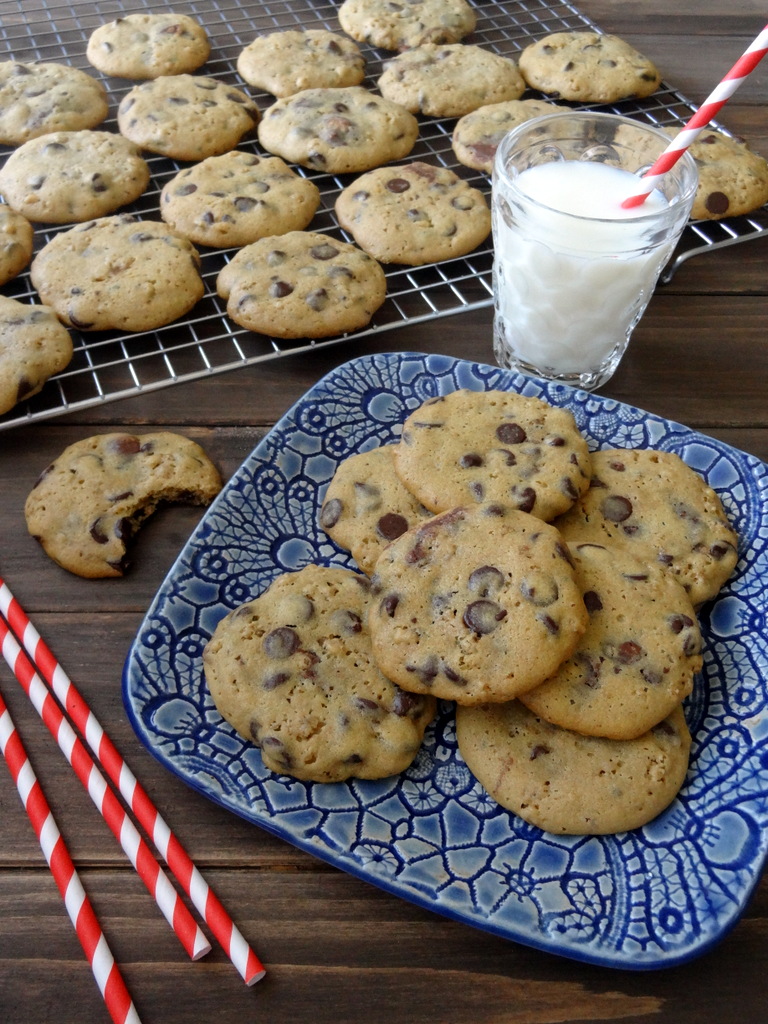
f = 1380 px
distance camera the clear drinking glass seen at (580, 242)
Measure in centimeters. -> 49 cm
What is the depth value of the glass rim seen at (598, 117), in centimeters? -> 53 cm
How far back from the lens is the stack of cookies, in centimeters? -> 41 cm
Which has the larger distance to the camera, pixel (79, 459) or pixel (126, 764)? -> Pixel (79, 459)
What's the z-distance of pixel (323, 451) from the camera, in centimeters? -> 49 cm
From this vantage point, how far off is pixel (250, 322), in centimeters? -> 54 cm
